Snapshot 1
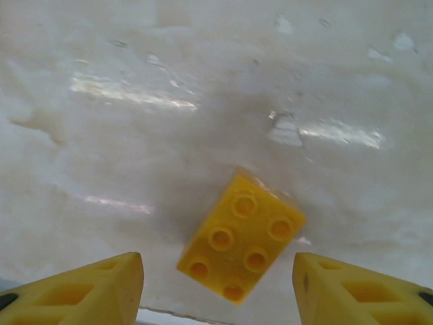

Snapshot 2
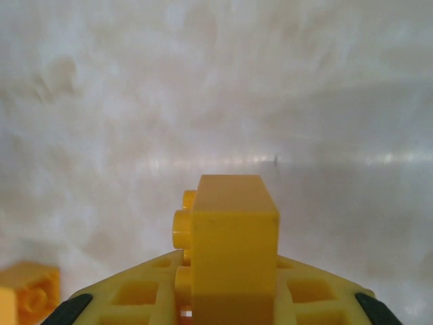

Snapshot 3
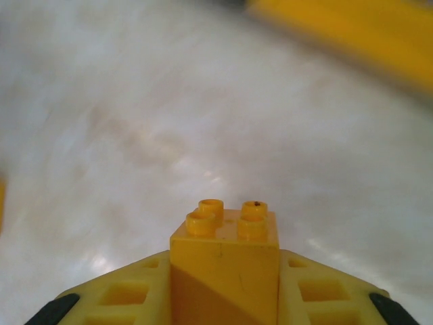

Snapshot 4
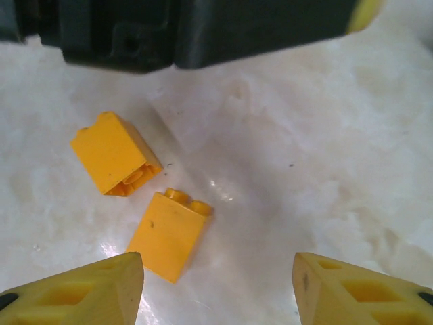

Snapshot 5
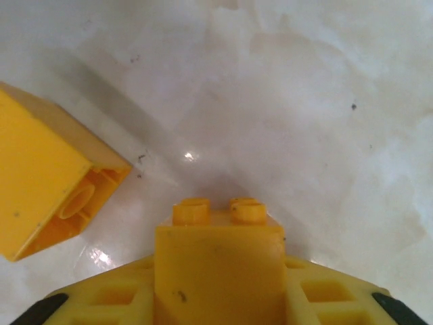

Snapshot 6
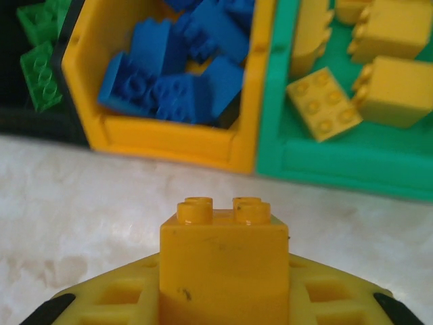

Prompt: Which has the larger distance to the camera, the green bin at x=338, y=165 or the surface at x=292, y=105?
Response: the surface at x=292, y=105

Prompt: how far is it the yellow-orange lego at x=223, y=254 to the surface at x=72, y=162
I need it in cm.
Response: 21.7 cm

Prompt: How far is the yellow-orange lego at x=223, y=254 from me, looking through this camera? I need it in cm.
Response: 6.4 cm

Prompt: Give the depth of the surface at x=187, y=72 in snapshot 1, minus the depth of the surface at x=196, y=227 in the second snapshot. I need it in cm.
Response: 5.2 cm

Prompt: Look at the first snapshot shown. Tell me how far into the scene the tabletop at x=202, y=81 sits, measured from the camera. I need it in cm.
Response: 11.1 cm

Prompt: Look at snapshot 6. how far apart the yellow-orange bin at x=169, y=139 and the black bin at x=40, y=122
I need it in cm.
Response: 10.8 cm

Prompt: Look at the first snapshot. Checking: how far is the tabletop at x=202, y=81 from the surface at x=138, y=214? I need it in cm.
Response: 6.7 cm

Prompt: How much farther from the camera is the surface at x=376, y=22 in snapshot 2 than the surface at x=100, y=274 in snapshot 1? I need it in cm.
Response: 4.5 cm

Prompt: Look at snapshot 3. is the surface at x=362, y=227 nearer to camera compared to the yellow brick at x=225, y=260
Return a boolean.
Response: false

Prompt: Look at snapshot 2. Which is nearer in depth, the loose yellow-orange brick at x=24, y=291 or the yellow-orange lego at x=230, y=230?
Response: the yellow-orange lego

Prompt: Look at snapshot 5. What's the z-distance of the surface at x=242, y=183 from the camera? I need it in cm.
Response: 9.6 cm

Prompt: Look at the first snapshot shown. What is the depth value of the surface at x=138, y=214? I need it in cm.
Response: 12.5 cm

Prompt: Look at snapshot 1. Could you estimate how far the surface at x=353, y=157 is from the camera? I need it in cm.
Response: 11.2 cm

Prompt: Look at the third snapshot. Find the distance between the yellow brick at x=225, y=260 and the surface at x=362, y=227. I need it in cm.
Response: 11.1 cm

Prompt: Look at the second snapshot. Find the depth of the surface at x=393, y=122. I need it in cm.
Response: 11.9 cm

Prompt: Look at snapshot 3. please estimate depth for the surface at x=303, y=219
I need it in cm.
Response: 15.6 cm

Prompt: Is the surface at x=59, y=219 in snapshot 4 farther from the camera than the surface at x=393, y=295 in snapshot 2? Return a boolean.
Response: true

